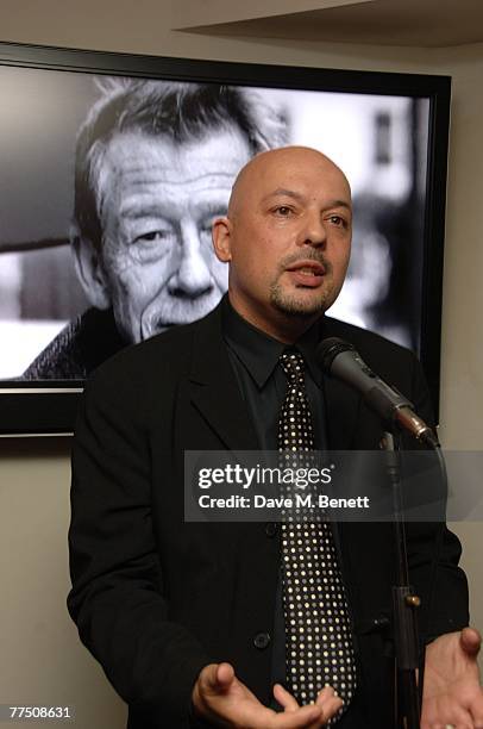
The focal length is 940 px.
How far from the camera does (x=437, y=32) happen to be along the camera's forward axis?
2508 mm

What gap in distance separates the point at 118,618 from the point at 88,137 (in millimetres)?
1289

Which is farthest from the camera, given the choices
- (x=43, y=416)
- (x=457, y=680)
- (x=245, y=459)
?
(x=43, y=416)

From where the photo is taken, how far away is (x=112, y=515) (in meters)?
1.46

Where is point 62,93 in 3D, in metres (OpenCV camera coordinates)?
(-0.42, -0.64, 2.23)

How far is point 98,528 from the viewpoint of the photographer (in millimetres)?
1455

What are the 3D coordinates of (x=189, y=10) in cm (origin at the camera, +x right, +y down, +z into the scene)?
(-13, -92, 244)

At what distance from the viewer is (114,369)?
1585mm

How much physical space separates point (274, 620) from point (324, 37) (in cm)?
169

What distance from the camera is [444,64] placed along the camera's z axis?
2609 millimetres

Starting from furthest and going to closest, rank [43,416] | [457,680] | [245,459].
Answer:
[43,416] > [245,459] > [457,680]

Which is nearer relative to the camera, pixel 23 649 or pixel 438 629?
pixel 438 629

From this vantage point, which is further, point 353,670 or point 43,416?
point 43,416

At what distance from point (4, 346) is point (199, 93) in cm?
78

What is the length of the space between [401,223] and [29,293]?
0.98 m

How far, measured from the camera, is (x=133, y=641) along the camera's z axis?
1.32m

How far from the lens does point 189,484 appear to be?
150 centimetres

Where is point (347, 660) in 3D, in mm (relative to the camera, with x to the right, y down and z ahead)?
(163, 453, 1440)

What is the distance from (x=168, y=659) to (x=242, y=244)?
0.68 metres

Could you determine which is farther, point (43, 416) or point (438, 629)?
point (43, 416)

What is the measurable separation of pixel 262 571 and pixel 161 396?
0.33 metres

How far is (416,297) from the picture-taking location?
2486 millimetres

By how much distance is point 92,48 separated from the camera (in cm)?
239
